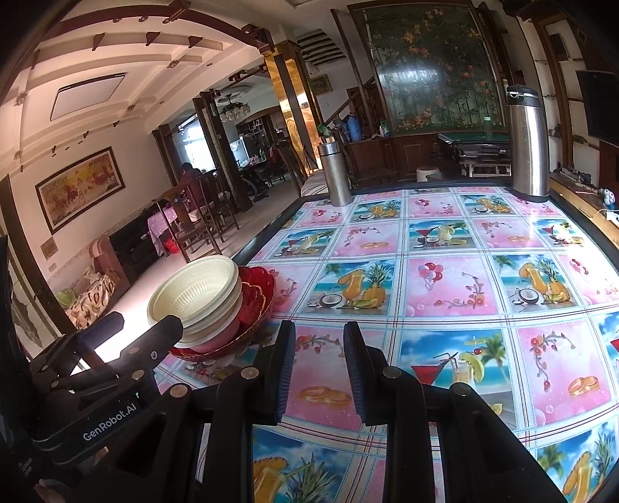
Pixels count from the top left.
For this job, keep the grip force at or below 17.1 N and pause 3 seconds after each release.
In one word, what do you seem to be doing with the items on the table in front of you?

Stacking

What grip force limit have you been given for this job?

17.1 N

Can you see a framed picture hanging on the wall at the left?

Yes, there is one.

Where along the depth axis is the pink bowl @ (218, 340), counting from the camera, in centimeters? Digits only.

27.2

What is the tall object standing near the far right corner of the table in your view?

It is a tall silver vacuum flask with a dark top.

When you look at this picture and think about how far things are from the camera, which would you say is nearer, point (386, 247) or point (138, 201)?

point (386, 247)

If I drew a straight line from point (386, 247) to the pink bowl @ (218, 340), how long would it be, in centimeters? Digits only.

32.2

